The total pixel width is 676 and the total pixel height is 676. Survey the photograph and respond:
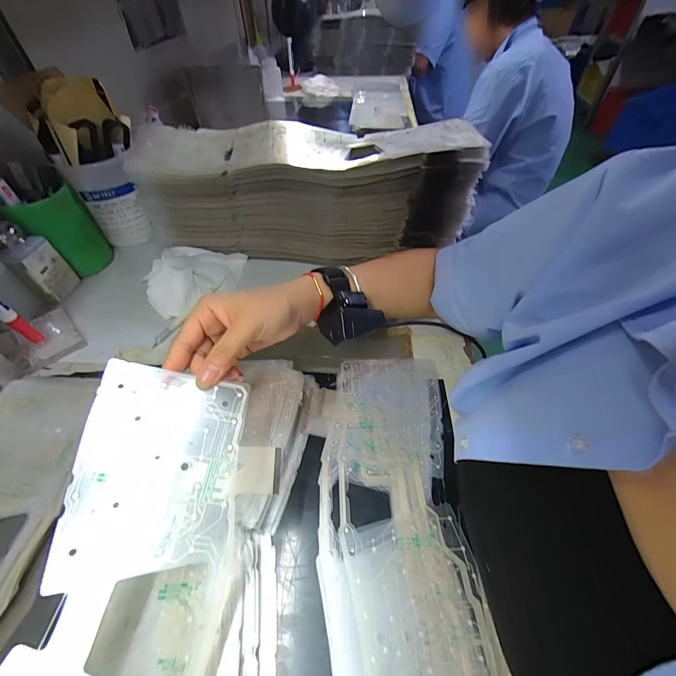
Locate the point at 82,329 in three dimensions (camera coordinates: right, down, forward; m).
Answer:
(-0.341, -0.011, 0.427)

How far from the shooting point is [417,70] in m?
1.47

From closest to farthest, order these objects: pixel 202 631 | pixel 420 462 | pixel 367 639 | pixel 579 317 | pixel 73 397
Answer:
pixel 579 317 → pixel 202 631 → pixel 367 639 → pixel 420 462 → pixel 73 397

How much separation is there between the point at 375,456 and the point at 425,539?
0.254 ft

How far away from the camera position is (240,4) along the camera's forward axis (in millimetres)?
1408

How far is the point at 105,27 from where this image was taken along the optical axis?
63.1 cm

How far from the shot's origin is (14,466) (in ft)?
0.98

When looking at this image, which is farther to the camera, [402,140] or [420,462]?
[402,140]

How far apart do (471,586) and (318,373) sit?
9.16 inches

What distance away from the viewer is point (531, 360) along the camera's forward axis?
21.4cm

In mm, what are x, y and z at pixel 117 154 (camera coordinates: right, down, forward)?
(-312, -260, 450)

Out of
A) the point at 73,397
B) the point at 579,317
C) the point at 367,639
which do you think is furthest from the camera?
the point at 73,397

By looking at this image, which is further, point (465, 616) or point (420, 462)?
point (420, 462)

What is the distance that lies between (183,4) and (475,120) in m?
0.85

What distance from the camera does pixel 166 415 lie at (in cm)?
23.3

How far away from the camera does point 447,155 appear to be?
35.6 centimetres

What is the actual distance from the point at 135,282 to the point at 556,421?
555mm

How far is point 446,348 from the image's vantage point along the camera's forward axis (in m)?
0.40

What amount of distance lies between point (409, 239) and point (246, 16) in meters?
1.78

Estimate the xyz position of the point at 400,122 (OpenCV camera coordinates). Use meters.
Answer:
(0.155, -0.538, 0.789)

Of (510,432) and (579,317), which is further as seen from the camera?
(510,432)

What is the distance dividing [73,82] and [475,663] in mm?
708

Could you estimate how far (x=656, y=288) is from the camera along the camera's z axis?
15.6 centimetres
